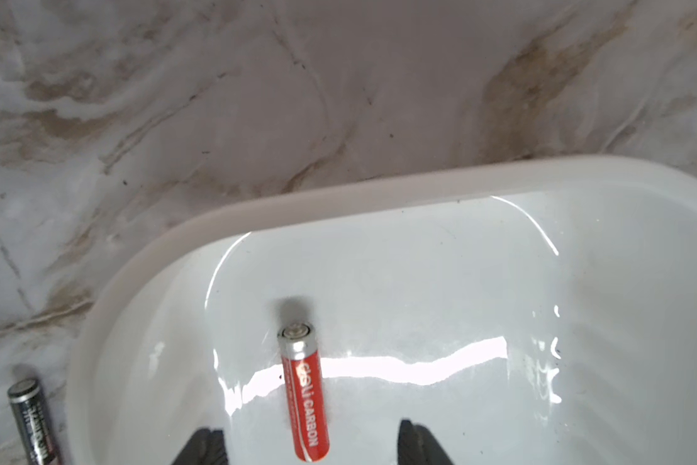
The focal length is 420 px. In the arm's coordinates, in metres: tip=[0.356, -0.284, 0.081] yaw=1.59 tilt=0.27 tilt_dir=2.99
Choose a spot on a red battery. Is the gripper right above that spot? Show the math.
Red battery: pixel (298, 338)
Where the gripper would land: (306, 316)
Error right in the image: about -0.003 m
Error up in the image: about -0.005 m
Image right, in the arm's axes = (cos(yaw), sin(yaw)) = (cos(1.59), sin(1.59)) = (-0.019, 1.000)
Image up, in the arm's axes = (-sin(yaw), cos(yaw)) = (-1.000, -0.019)
Move = error right * image right + error up * image up = -0.003 * (-0.019, 1.000) + (-0.005) * (-1.000, -0.019) = (0.005, -0.003) m
Goal = tip + move = (0.356, -0.284) + (0.005, -0.003) = (0.361, -0.287) m
Distance to move = sqrt(0.005^2 + (-0.003)^2) = 0.006 m
Lined up (within 0.02 m)? 0.006 < 0.02, so yes
